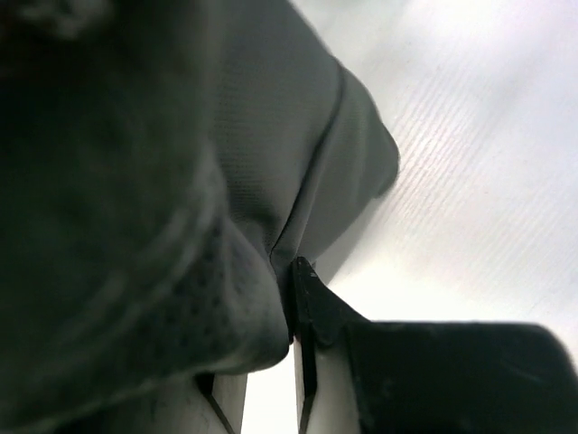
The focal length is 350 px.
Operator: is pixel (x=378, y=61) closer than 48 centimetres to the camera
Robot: yes
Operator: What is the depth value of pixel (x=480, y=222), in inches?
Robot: The camera is 9.1 inches from pixel (x=480, y=222).
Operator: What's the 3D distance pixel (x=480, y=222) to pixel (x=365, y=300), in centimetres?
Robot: Somewhere around 9.2 centimetres.
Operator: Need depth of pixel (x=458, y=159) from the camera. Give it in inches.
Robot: About 9.2 inches from the camera.
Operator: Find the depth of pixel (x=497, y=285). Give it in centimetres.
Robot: Pixel (x=497, y=285) sits about 22.7 centimetres away.
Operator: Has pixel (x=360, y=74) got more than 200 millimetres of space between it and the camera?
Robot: yes
